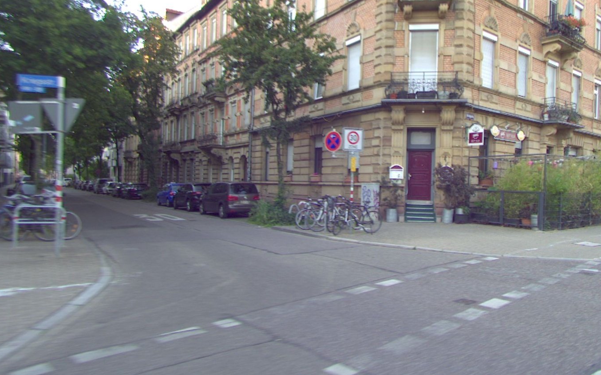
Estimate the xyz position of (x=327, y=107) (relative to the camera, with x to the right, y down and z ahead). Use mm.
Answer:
(1269, -3590, 20512)

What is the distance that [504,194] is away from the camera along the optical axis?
1516 centimetres

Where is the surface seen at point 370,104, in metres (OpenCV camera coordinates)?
(2.77, -3.15, 17.29)

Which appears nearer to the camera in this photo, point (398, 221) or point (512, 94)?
point (398, 221)

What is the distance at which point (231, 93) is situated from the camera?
30564mm

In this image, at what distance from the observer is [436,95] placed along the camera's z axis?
54.9 feet

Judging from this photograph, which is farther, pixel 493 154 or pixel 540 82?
pixel 540 82

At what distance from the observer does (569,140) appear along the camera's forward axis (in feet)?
70.7

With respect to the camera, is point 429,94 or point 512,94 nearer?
point 429,94

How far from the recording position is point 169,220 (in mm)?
19059

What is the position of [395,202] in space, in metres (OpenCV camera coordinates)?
(3.67, 0.56, 16.70)

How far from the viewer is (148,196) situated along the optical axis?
3472 centimetres

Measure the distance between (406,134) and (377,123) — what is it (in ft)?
4.04

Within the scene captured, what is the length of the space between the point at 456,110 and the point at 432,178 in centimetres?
274

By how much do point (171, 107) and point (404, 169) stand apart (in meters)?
32.3

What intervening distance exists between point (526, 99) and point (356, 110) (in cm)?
782

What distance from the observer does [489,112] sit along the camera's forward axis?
1733 centimetres

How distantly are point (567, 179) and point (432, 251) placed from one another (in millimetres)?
8119

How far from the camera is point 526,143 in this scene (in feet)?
64.0

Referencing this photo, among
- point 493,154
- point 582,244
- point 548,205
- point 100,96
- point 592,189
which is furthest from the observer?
point 100,96

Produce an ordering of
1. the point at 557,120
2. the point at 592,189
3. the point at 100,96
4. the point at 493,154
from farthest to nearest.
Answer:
the point at 100,96 → the point at 557,120 → the point at 493,154 → the point at 592,189

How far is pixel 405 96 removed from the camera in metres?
16.3

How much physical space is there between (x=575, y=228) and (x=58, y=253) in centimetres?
1516
